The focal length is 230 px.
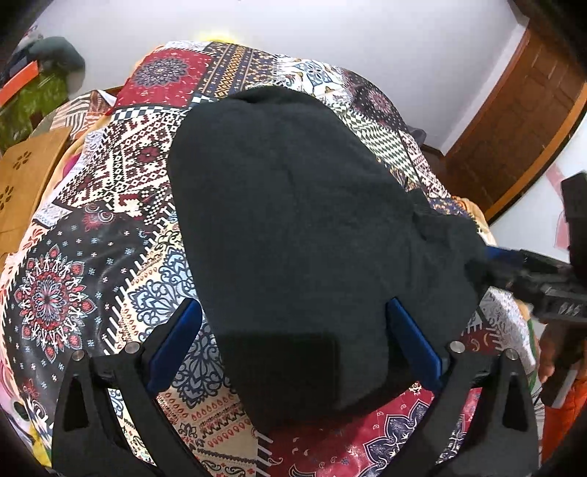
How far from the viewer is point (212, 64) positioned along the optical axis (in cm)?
36.0

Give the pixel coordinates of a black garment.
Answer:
[294, 220]

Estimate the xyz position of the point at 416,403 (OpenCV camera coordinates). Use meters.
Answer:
(0.103, 0.141, 0.130)

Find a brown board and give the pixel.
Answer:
(22,184)

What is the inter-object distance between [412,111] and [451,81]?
0.475 metres

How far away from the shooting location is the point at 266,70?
1.392 ft

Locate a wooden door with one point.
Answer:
(532, 110)

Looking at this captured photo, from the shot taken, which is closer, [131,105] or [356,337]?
[356,337]

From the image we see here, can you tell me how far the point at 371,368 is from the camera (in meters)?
0.085

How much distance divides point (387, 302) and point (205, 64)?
527mm

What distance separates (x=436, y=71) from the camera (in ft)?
3.484

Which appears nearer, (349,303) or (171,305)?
(349,303)

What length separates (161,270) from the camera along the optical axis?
163mm

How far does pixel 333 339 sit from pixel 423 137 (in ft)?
5.600

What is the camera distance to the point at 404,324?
84 millimetres

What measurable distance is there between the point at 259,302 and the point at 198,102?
366 mm

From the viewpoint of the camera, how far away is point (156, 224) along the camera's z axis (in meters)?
0.197

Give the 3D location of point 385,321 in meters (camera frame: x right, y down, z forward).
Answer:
(0.044, 0.041, 0.096)

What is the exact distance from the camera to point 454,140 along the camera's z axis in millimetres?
1607

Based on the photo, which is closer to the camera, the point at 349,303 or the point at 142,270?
the point at 349,303
